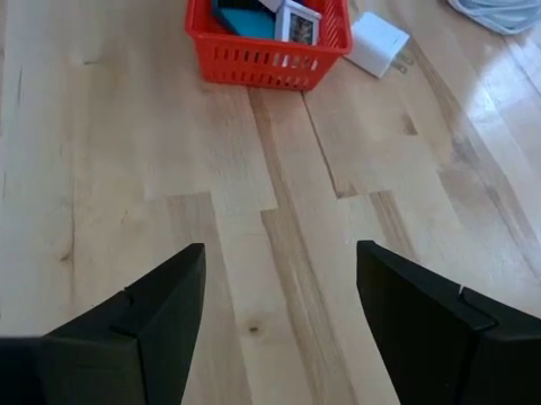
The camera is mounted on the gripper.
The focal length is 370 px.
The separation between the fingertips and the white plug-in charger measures 26.0 centimeters.
